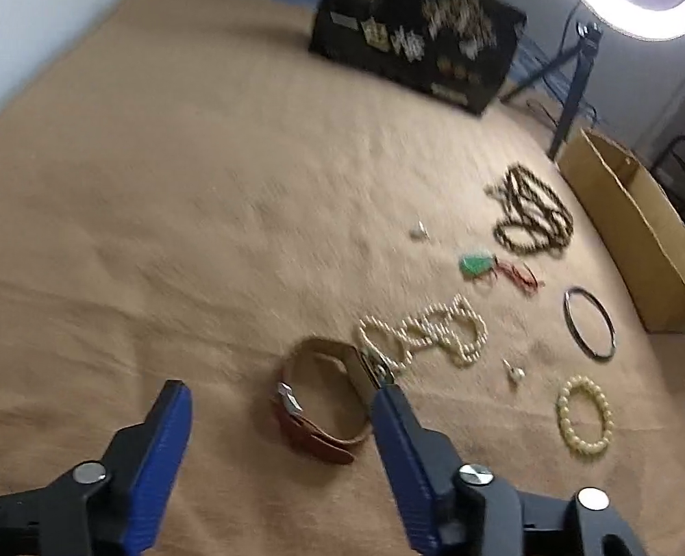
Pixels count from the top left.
- Does the camera see the tan blanket at pixel [72, 278] at a greater distance than the spot at [140, 499]?
- Yes.
- Work out how far the spot at [116, 296] is from the camera's viewpoint. I need it in centimetres. Say it as you would aloud.
- Twenty centimetres.
- Looking from the camera, how much further away is the spot at [233, 22] than the spot at [521, 317] (centimetres)? Say it as you would aloud.
- Fifteen centimetres.
- Let me know how far beyond the spot at [446, 531] the brown watch at pixel [318, 401] sits along the viewing direction. I need it in centimetres. Say it as you would aloud.
- Fourteen centimetres.
- Depth reading at the spot at [443, 302] (centimetres)? Say it as you would aloud.
- Twenty-eight centimetres.
